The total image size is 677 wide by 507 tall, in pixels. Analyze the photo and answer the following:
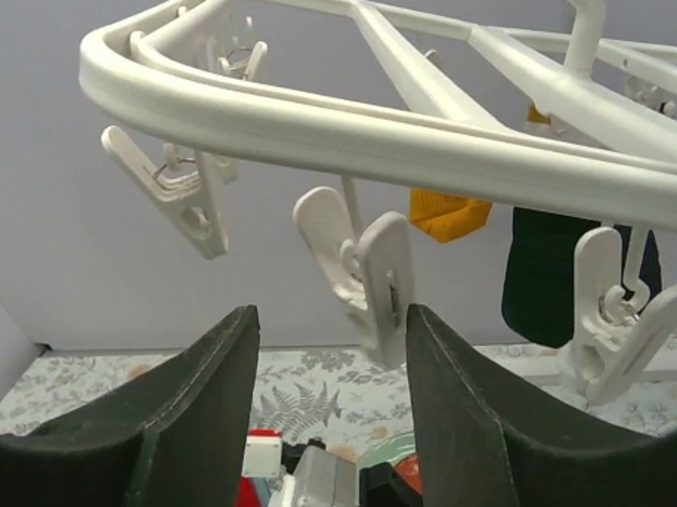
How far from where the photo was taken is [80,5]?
641 mm

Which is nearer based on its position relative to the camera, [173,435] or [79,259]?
[173,435]

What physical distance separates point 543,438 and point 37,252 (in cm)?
97.2

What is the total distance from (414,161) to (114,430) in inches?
3.09

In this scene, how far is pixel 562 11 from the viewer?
0.54 metres

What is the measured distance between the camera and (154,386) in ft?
0.30

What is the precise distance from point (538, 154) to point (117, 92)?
9.3cm

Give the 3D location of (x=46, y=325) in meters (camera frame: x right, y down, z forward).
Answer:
(-0.512, 0.127, 1.012)

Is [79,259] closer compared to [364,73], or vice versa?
[364,73]

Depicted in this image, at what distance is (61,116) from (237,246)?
28.1 cm

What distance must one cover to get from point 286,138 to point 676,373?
2.261ft

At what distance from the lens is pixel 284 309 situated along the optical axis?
0.86m

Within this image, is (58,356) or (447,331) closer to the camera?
(447,331)

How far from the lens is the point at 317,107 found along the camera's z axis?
121 mm

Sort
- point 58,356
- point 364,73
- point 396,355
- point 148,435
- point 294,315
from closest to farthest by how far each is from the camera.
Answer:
point 148,435, point 396,355, point 364,73, point 294,315, point 58,356

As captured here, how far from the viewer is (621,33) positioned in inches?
21.45

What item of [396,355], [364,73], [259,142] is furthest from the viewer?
[364,73]

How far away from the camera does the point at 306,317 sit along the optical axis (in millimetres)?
856

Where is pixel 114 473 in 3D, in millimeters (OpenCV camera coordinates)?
(-20, 20, 52)

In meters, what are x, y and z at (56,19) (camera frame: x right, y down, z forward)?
(-0.324, -0.269, 0.658)

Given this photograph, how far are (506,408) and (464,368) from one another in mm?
17

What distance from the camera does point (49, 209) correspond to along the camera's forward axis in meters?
0.84

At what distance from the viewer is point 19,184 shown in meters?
0.82
